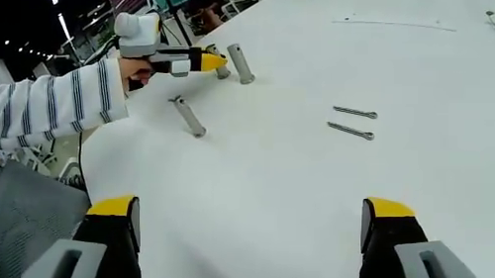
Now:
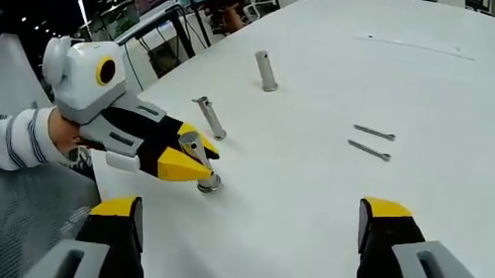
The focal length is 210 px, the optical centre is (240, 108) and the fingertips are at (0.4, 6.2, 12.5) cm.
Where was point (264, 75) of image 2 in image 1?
[240, 68]
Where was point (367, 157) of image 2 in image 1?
[349, 138]
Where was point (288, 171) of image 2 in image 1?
[270, 161]
